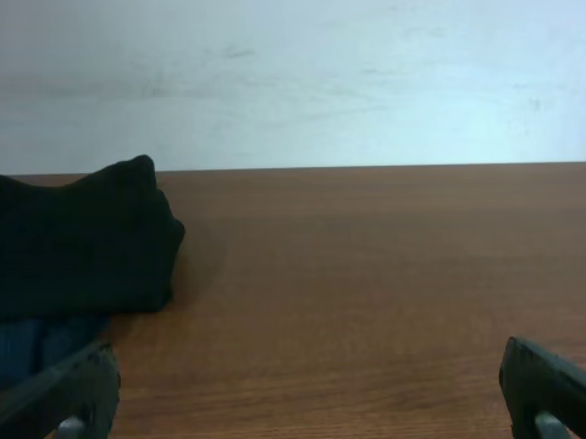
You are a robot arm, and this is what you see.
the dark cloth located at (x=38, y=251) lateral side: Left.
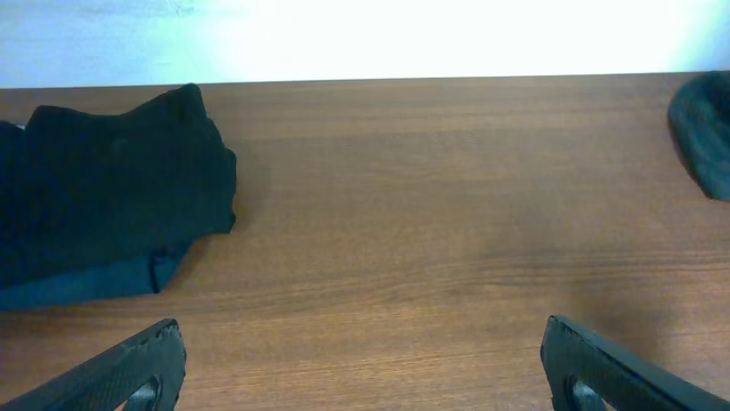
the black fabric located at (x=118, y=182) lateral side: Left.
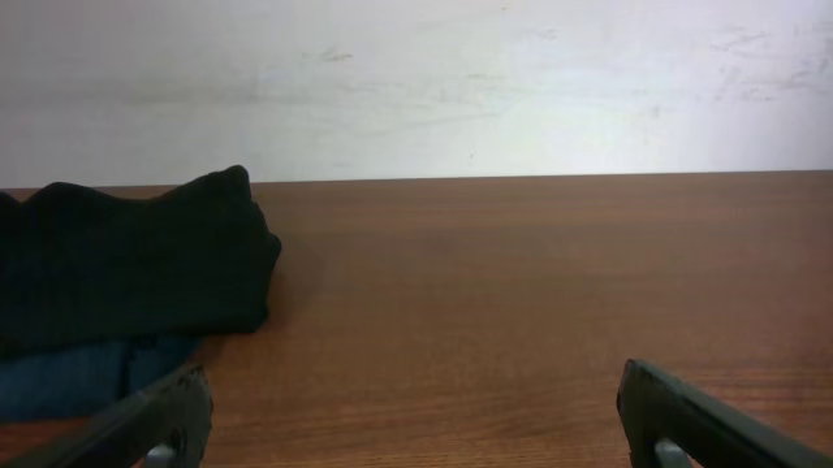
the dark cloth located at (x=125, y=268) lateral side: Left.
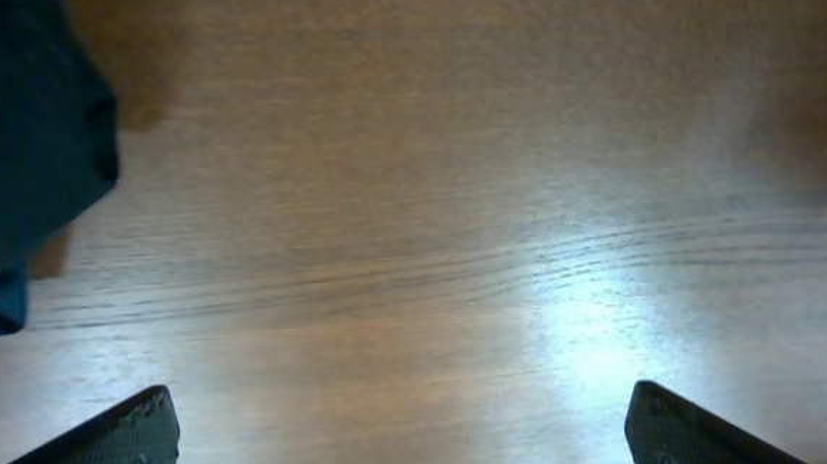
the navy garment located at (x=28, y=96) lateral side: Left.
